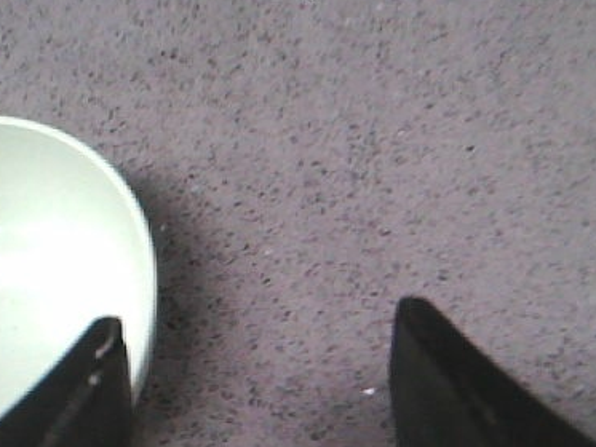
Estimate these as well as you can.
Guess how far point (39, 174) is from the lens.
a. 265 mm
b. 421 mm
a

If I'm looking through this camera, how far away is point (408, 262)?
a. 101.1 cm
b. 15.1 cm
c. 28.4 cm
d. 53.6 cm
c

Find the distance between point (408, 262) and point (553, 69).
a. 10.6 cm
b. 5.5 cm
a

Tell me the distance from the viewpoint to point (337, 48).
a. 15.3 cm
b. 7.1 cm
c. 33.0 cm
c

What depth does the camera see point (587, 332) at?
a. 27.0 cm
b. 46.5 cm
a

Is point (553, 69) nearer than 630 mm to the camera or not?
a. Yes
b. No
a

